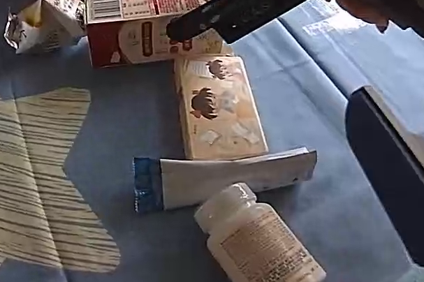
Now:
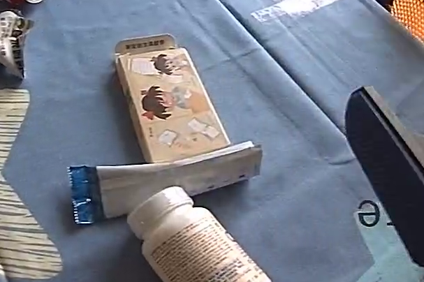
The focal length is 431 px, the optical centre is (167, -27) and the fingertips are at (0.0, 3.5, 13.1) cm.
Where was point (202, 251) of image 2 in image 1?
[272, 240]
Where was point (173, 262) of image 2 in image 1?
[244, 250]
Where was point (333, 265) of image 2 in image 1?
[375, 266]
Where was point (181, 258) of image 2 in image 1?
[252, 246]
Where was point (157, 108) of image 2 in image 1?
[205, 109]
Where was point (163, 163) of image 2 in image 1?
[224, 161]
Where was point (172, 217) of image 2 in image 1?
[242, 210]
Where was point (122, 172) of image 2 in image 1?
[184, 167]
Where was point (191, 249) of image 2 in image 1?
[262, 238]
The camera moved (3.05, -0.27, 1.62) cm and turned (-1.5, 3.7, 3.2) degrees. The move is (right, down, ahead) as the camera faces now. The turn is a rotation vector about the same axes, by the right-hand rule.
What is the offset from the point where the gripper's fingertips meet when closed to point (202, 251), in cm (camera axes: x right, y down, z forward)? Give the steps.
In image 1: (272, 240)
Lens distortion: too large to triangulate
Depth ≈ 19.2 cm
Right of the camera ≈ 1.9 cm
Down from the camera ≈ 14.7 cm
From the fingertips = (right, down, depth) - fingertips = (1.9, 14.7, 19.2) - (0.0, 3.5, 13.1) = (1.9, 11.2, 6.1) cm
If I closed now, would that point be between the fingertips? no
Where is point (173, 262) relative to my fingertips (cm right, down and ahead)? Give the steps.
In image 1: (244, 250)
Lens distortion: too large to triangulate
Depth ≈ 19.1 cm
Right of the camera ≈ 0.3 cm
Down from the camera ≈ 15.3 cm
From the fingertips = (right, down, depth) - fingertips = (0.3, 15.3, 19.1) - (0.0, 3.5, 13.1) = (0.3, 11.8, 6.0) cm
If I closed now, would that point be between the fingertips? no
